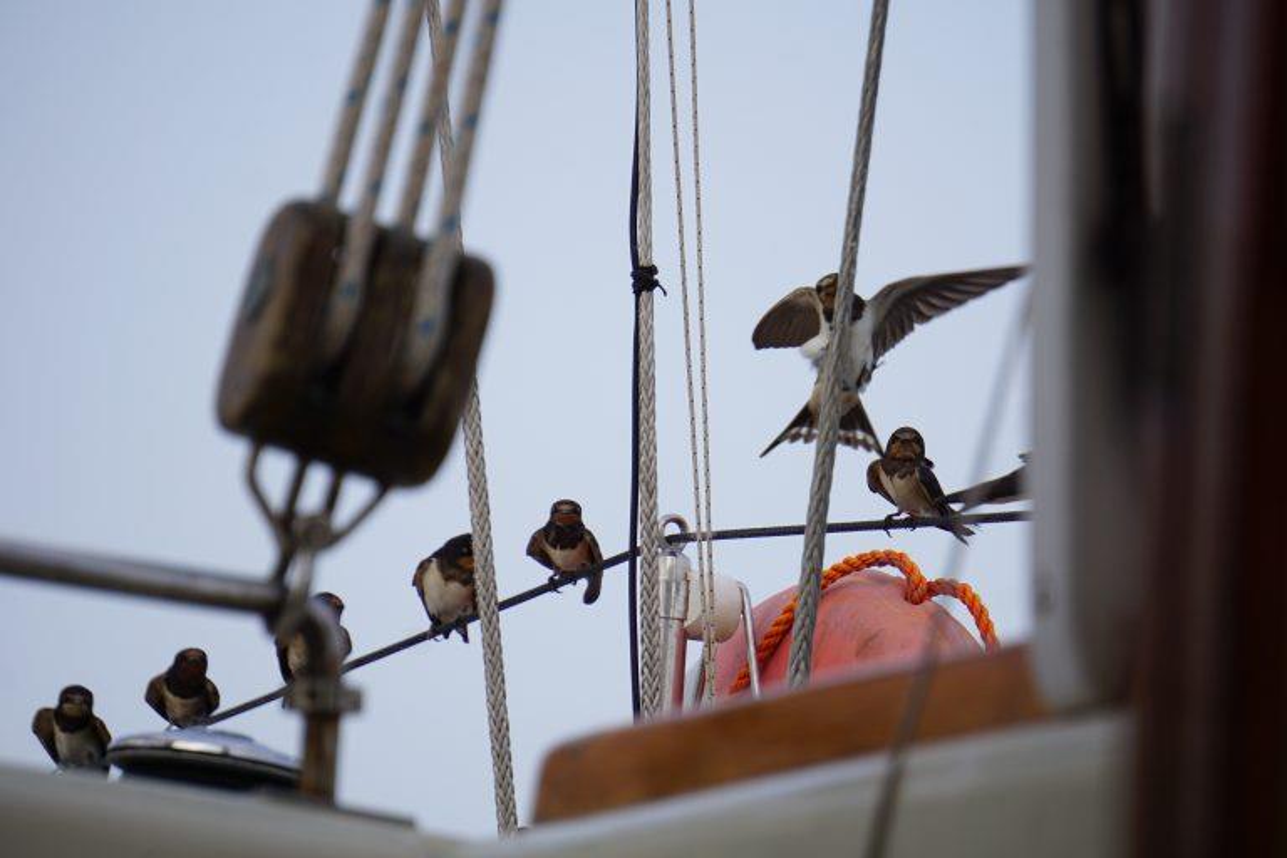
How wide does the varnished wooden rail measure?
Edge to edge, the varnished wooden rail spans 0.2 ft.
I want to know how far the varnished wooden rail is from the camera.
The image puts the varnished wooden rail at a depth of 8.7 ft.
